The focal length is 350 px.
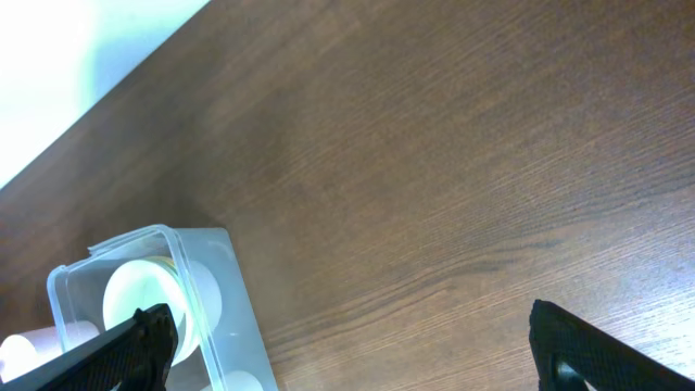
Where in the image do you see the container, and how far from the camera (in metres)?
(235, 315), 0.376 metres

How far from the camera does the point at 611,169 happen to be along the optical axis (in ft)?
0.954

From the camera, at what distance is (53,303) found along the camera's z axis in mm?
378

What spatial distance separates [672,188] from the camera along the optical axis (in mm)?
277

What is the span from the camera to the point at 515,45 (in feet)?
1.036

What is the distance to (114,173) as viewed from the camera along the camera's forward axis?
485 mm

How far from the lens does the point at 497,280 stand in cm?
32.0

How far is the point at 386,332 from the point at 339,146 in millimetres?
197

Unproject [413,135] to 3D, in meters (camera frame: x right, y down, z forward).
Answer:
(0.068, -0.058, 0.347)

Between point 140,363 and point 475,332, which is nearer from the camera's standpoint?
point 140,363

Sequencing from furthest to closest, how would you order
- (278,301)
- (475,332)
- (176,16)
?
(176,16), (278,301), (475,332)

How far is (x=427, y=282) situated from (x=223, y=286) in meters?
0.212

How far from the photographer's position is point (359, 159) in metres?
0.365

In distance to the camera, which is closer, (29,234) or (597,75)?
(597,75)

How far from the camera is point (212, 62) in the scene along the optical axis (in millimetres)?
429

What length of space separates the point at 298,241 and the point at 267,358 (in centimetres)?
14.0

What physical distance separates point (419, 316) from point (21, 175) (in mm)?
641

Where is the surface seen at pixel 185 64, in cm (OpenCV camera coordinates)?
(-20.2, -16.4, 44.4)
